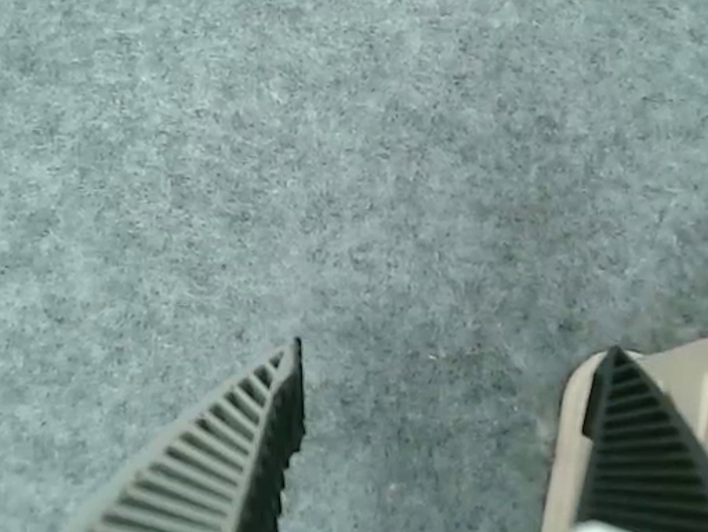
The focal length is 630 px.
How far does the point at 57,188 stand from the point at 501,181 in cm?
13.9

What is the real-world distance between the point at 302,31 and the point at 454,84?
0.176ft

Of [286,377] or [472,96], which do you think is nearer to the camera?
[286,377]

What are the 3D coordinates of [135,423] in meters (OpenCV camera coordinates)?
(-0.061, 0.044, 0.178)

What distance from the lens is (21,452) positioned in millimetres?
173

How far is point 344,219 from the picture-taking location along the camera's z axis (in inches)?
7.79

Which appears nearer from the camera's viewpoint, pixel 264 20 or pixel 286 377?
pixel 286 377

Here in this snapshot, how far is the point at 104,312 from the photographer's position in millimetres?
183

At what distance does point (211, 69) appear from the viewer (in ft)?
0.666

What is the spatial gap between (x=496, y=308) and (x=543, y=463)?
49 millimetres

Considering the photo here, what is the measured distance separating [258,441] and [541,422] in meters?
0.119

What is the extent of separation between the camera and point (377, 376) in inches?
7.44

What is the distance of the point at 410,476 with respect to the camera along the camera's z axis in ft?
0.612

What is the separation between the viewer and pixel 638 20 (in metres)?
0.225

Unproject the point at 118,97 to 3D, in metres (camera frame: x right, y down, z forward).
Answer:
(-0.073, -0.052, 0.197)

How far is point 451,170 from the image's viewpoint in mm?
206

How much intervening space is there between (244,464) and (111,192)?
123 millimetres

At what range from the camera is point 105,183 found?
0.628 ft

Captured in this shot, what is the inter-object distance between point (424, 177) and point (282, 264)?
0.054 meters

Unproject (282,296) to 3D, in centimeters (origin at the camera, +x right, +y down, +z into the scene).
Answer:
(-2.2, 0.9, 19.0)
